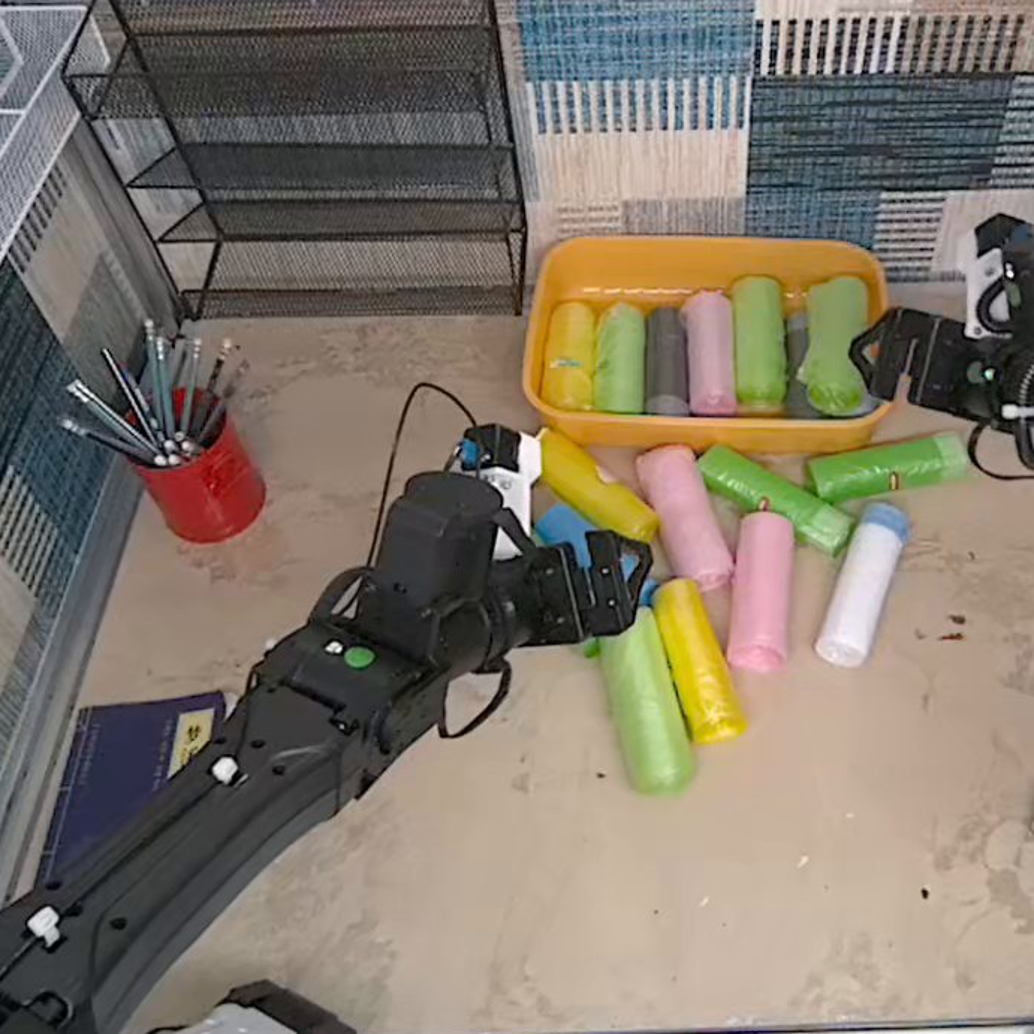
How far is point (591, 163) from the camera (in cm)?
114.8
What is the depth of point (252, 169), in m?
1.133
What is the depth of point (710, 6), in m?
1.014
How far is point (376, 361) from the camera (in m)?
1.178
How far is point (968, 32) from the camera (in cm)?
103.9
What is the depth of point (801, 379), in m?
1.074
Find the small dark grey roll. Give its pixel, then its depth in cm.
(666, 329), 114.4 cm
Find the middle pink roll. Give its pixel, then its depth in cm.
(763, 542), 99.4 cm
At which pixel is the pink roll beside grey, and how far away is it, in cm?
(710, 311), 116.2 cm
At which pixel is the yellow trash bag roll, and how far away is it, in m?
(570, 344), 1.130 m
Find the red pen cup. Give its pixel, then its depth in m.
(219, 490), 0.986 m
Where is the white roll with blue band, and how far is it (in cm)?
(868, 575), 96.7 cm
